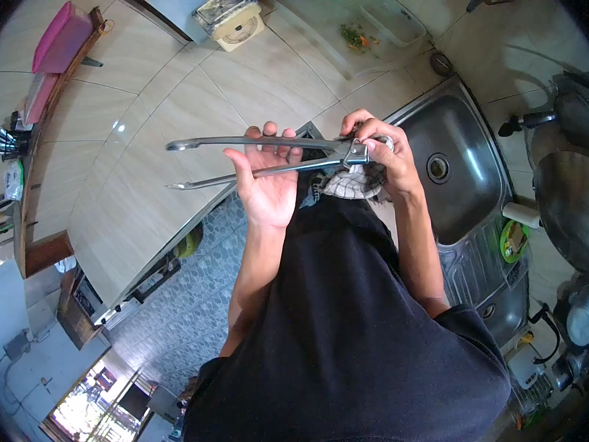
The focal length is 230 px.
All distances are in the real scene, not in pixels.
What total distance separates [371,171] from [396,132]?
0.237 feet

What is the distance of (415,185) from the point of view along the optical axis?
0.892 feet

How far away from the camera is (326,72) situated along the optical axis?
1.785ft

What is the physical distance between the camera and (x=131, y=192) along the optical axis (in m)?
0.703

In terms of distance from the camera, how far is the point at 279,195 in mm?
302

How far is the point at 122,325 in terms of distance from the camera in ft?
7.196

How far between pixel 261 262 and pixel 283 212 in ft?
0.286

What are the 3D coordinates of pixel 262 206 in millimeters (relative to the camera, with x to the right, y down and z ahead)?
(-41, -19, 284)

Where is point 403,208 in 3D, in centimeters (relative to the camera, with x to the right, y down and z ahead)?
(16.4, -1.9, 31.4)

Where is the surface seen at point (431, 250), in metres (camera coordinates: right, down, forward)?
(0.227, 0.049, 0.323)

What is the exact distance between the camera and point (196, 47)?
54.8 centimetres

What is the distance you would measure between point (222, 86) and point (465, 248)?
37.73 inches

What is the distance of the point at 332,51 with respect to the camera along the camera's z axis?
0.521 metres

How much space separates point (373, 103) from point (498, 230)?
666mm

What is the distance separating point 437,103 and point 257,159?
67.6 cm

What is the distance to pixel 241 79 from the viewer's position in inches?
22.28

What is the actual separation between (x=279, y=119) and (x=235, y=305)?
1.587 ft

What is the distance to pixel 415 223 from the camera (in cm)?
31.0
